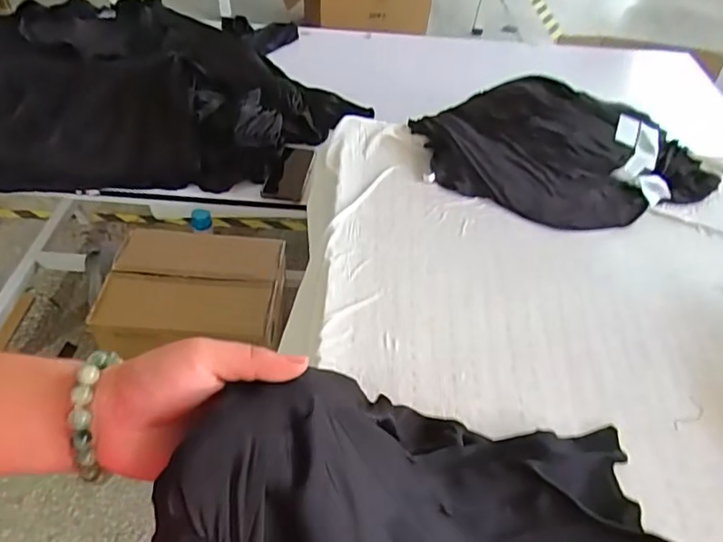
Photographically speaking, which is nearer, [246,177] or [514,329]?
[514,329]

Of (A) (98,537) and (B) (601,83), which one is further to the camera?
(B) (601,83)

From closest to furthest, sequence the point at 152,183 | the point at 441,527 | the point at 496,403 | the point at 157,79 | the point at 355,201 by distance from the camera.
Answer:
the point at 441,527 → the point at 496,403 → the point at 355,201 → the point at 152,183 → the point at 157,79

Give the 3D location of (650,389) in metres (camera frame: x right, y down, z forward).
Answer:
(0.348, 0.143, 0.672)

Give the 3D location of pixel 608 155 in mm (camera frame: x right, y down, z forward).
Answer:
(407, -190, 928)

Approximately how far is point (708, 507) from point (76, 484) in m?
1.397

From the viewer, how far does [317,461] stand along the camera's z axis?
33.3cm

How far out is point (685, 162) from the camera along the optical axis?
988mm

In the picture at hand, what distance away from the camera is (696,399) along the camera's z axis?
675 millimetres

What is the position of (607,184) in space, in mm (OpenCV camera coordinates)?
(403, -141, 920)

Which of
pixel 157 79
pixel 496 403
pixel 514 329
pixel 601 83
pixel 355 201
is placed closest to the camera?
pixel 496 403

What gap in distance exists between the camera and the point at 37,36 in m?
1.371

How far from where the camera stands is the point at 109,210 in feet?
7.014

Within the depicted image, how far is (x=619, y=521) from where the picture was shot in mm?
552

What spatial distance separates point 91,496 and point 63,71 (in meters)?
1.058

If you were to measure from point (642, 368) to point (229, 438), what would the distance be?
1.895 ft

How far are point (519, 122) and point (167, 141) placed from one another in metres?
0.713

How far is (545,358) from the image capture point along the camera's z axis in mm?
698

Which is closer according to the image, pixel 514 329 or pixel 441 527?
pixel 441 527

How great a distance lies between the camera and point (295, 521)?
337 mm

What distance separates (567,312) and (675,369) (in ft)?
0.469

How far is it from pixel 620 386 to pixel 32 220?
219.7cm

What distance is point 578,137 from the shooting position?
92.7 centimetres
